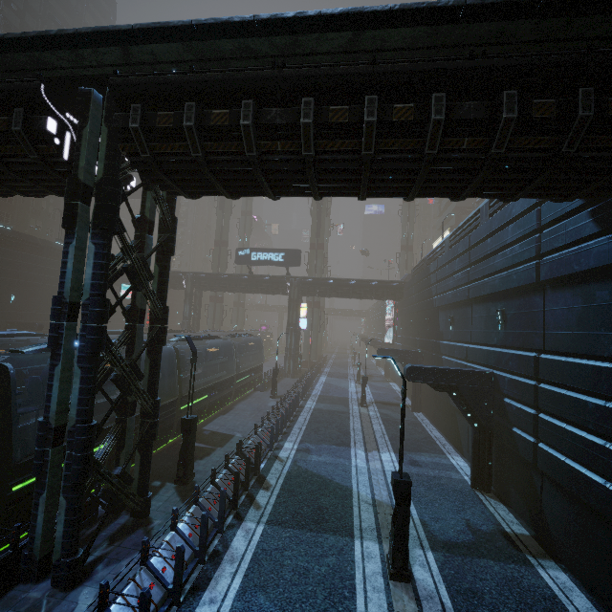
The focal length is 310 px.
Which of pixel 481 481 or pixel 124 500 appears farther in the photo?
pixel 481 481

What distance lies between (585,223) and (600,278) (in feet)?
5.17

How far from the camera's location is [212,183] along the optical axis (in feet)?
27.3

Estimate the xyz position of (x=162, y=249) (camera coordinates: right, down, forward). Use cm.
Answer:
(-468, -185, 995)

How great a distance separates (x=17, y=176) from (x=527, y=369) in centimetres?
1706

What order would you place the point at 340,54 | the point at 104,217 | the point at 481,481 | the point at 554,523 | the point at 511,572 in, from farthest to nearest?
the point at 481,481 → the point at 554,523 → the point at 511,572 → the point at 104,217 → the point at 340,54

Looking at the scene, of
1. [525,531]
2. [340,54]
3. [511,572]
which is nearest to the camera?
[340,54]

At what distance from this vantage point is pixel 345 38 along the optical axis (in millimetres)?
6102

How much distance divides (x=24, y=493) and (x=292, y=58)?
42.6 feet

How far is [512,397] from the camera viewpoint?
11.6 m

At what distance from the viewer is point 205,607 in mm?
6773

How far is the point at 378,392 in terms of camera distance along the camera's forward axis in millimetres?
31625

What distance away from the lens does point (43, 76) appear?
7641 millimetres

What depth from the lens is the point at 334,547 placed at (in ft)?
29.2

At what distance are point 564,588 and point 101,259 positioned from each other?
14460mm

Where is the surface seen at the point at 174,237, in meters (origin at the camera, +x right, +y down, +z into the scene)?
(-4.38, -2.28, 10.20)

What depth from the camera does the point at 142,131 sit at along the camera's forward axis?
23.4 feet

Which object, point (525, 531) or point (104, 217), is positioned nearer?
point (104, 217)

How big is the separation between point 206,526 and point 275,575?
7.05 feet

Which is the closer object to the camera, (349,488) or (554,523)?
(554,523)

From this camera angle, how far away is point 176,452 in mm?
14438

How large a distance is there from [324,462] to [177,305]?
2074 inches

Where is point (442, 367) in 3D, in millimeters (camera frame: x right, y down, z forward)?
(5866, 2655, 13172)
